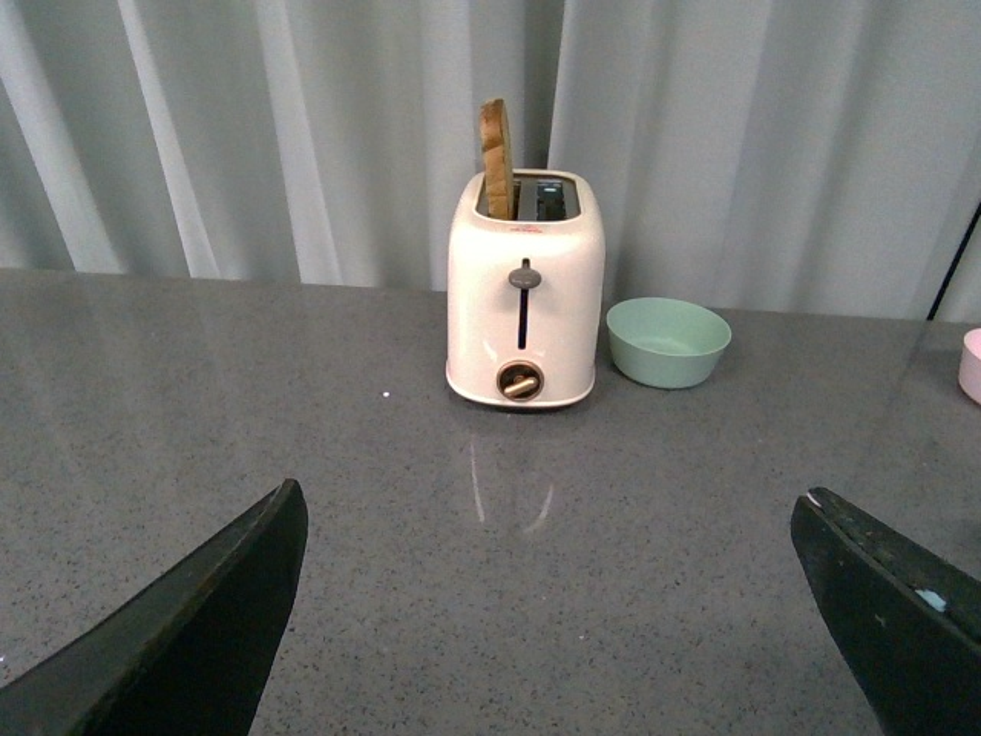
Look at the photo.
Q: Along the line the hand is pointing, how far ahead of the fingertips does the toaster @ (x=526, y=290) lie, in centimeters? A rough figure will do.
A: 36 cm
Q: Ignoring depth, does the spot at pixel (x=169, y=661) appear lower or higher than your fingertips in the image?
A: lower
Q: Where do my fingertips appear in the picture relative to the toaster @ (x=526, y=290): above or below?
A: below
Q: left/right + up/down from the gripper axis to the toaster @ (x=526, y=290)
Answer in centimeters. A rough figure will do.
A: right: 2 cm and down: 11 cm
